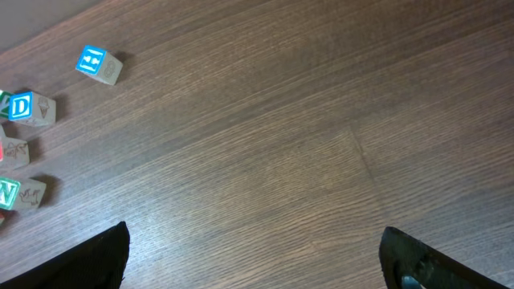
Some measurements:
Tell me which way, left or right, the TCP should go for the cube located at (99, 65).
(A) right
(B) left
Answer: B
